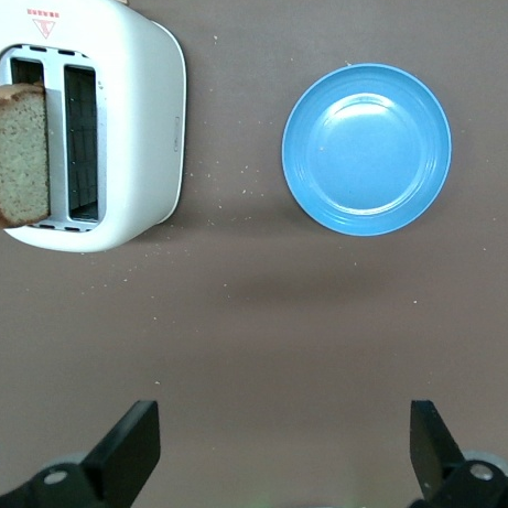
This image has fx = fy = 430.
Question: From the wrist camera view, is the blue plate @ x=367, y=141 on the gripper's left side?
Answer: no

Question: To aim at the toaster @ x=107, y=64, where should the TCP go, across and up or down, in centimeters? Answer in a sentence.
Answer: In the plane at right angles to the fingers, the tool must move to align with the toaster @ x=107, y=64 by 15.6 centimetres left and 19.4 centimetres up.

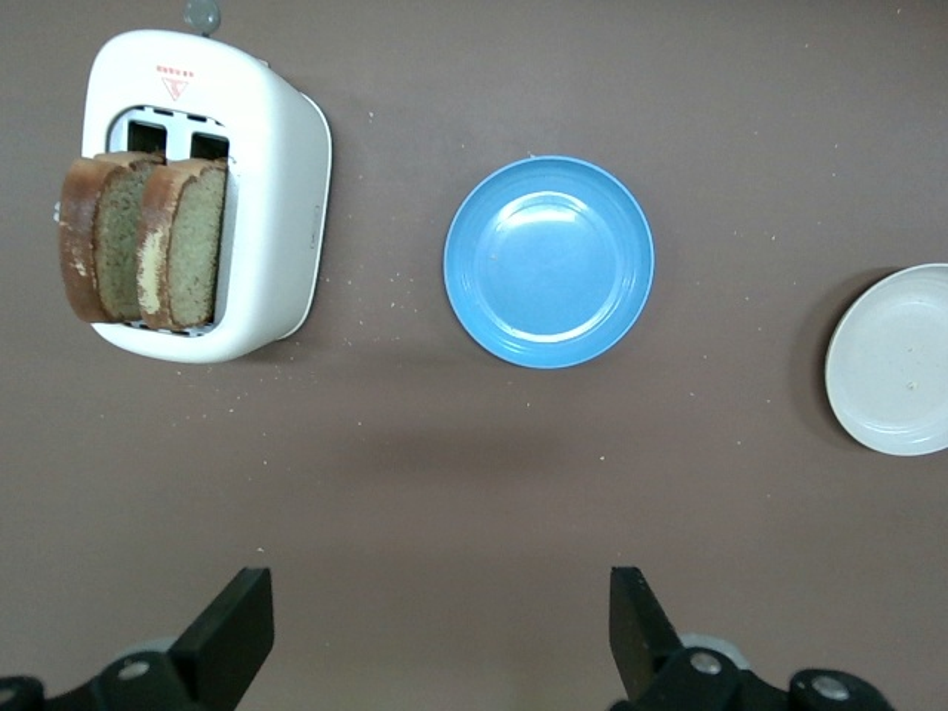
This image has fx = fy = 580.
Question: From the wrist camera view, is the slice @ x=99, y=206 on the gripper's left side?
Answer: yes

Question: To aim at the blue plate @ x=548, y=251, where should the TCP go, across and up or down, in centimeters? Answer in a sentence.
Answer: In the plane at right angles to the fingers, the tool must move to align with the blue plate @ x=548, y=251 by 7.7 centimetres right and 13.5 centimetres up.

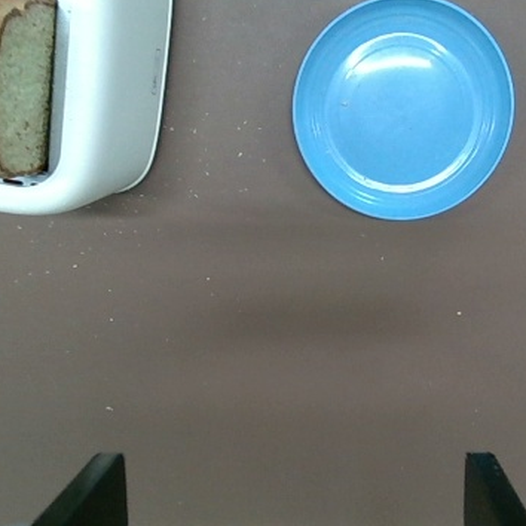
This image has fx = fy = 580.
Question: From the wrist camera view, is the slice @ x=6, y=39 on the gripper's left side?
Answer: yes

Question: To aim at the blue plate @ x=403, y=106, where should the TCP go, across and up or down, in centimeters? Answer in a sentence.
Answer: In the plane at right angles to the fingers, the tool must move to align with the blue plate @ x=403, y=106 by 7.4 centimetres right and 16.0 centimetres up.

